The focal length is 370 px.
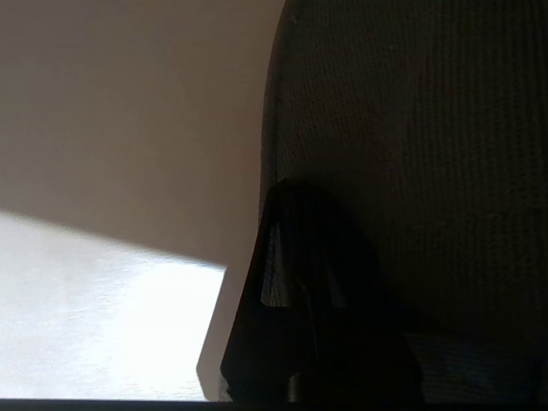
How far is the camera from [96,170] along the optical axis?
13.9cm

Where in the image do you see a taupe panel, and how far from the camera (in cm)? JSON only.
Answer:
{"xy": [99, 115], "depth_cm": 14.0}

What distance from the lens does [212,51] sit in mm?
138

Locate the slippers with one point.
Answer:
[442,143]

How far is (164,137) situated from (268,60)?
0.159 feet

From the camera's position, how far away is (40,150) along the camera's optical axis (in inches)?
5.53

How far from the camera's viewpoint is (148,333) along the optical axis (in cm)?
13.5

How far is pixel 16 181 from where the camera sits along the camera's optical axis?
0.461 feet

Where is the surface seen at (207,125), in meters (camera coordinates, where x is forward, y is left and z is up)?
(0.137, 0.025, 0.030)

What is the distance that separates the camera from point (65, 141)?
0.460 feet

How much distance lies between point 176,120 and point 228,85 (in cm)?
2.4

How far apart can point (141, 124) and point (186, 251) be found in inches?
2.02

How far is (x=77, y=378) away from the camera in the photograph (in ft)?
0.44

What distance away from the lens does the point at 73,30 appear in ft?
0.47

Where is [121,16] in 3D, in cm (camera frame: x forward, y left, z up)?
(14.1, 6.0, 7.4)

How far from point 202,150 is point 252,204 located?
1.08 inches
